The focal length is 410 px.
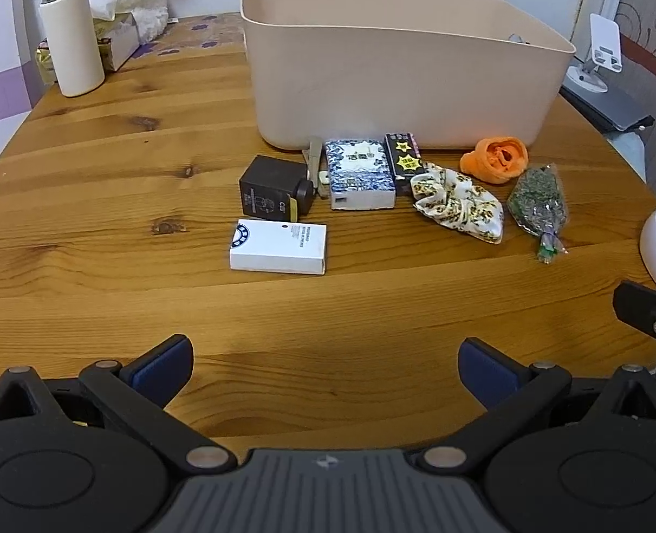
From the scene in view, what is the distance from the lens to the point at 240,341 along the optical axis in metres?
0.23

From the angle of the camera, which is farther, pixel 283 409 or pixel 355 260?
pixel 355 260

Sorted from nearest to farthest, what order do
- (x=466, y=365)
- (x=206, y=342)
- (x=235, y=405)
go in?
1. (x=466, y=365)
2. (x=235, y=405)
3. (x=206, y=342)

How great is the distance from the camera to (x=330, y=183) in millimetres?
286

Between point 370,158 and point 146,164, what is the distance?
196 mm

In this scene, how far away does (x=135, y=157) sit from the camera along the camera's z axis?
0.33 m

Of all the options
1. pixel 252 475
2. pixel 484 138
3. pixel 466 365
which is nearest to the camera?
pixel 252 475

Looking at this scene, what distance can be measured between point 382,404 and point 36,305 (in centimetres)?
23.7

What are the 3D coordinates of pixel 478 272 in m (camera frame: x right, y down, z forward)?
(0.103, 0.005, 0.264)

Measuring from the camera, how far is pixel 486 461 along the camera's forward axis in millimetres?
63

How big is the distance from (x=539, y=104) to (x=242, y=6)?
0.902 feet

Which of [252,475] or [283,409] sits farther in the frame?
[283,409]

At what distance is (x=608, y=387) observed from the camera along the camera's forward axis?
0.249ft

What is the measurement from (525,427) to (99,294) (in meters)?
0.25

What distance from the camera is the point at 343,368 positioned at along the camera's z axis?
0.716ft

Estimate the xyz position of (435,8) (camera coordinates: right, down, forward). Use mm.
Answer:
(130, -309, 403)

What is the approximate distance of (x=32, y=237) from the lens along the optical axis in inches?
10.47

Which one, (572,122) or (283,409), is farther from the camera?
(572,122)

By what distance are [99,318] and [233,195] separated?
13.7 cm

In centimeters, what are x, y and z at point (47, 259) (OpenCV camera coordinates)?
(-21.2, -0.2, 25.4)

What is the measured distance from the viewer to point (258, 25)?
242 millimetres

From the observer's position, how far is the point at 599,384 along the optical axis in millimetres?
82

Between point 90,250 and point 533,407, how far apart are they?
0.29 meters
